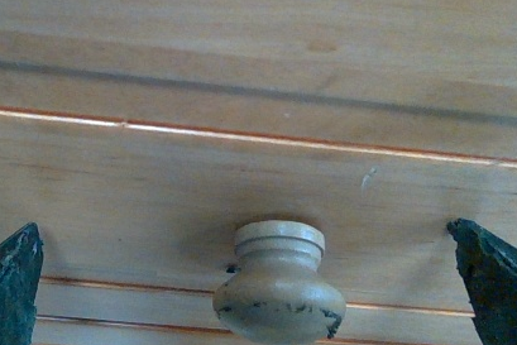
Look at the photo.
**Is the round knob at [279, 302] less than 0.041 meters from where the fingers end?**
yes

